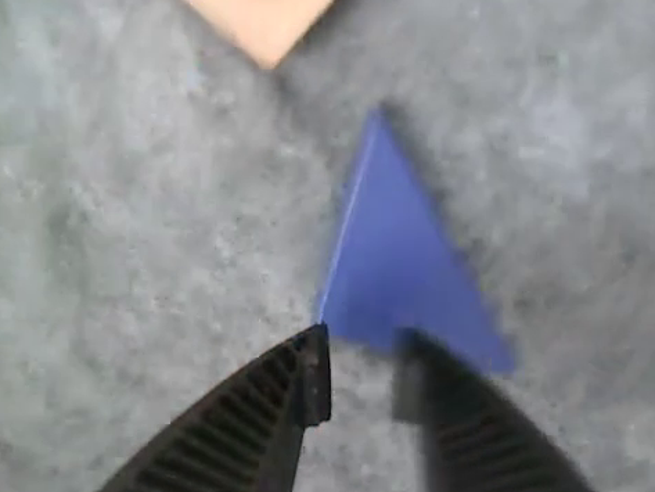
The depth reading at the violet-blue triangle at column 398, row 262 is 128 millimetres.
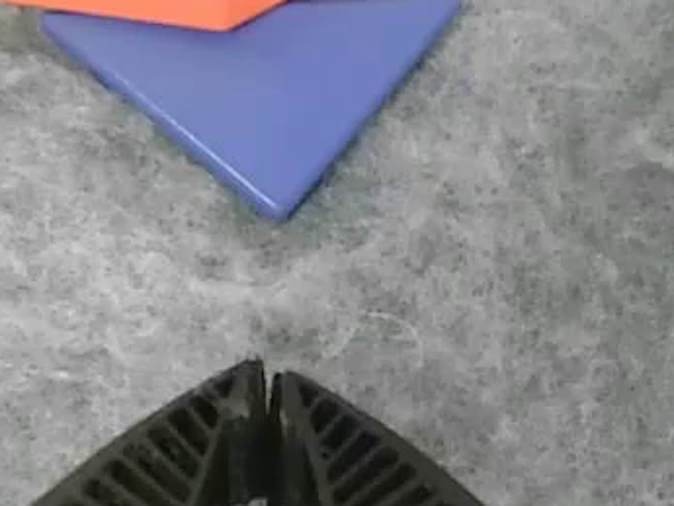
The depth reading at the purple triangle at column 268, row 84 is 133 millimetres.
